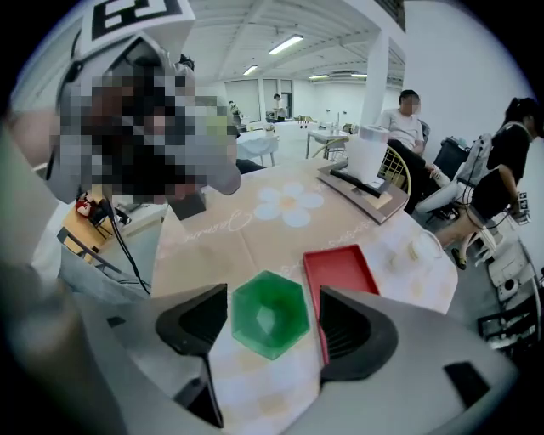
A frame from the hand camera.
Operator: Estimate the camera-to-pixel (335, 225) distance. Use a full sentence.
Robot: Measured from the camera, pixel (335, 225) is 10.0 inches away.
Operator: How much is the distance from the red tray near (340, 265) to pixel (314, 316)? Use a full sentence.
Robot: A string stretched from the red tray near (340, 265) to pixel (314, 316) would measure 3.6 inches.
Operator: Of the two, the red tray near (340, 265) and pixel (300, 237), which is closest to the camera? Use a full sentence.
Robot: Of the red tray near (340, 265) and pixel (300, 237), the camera is closer to the red tray near (340, 265).
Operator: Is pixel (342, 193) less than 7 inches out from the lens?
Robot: Nope
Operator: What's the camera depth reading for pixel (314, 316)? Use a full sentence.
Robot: The depth of pixel (314, 316) is 5.9 inches.
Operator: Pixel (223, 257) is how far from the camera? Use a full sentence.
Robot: The range from the camera to pixel (223, 257) is 8.8 inches.
